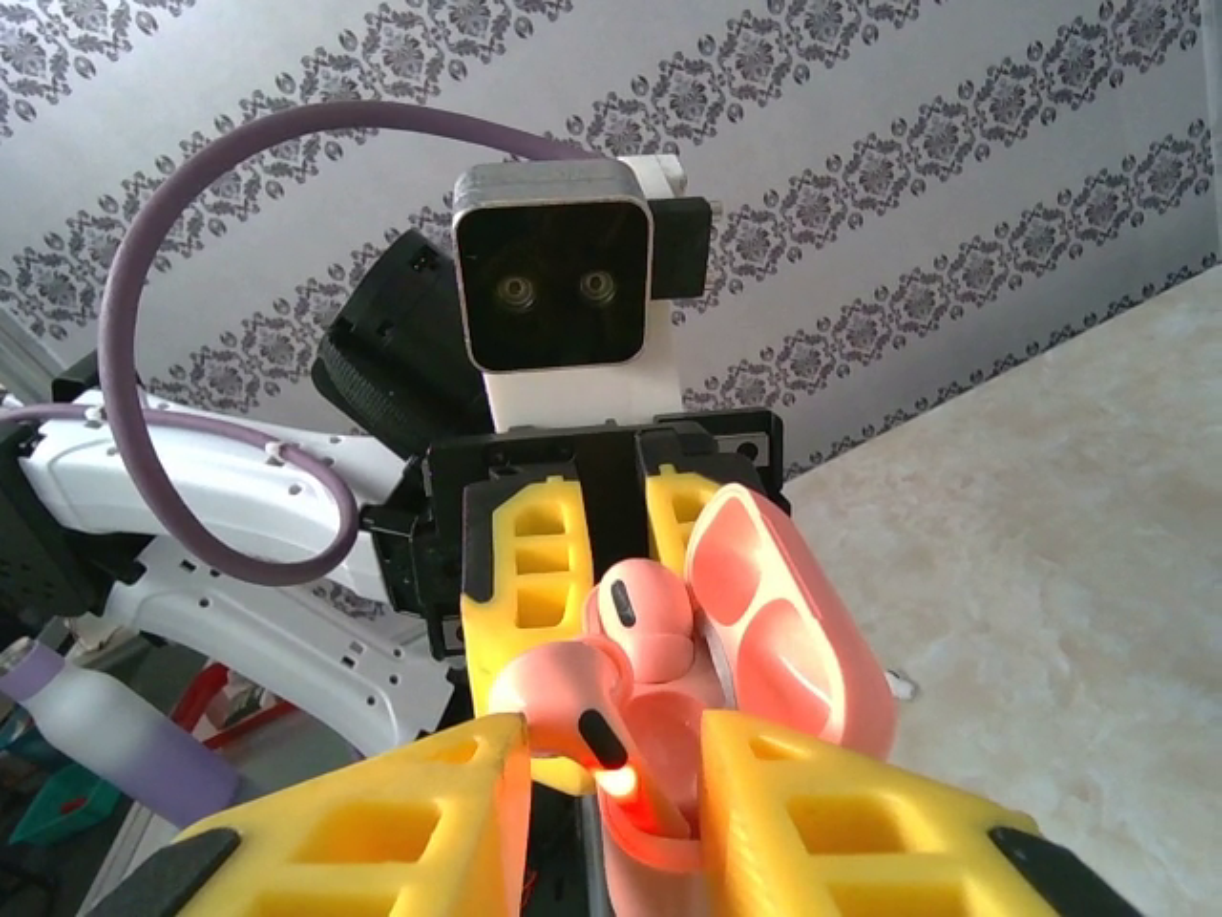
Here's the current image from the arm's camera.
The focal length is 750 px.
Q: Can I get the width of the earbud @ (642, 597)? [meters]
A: about 0.015 m
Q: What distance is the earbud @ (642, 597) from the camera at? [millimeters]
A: about 121 mm
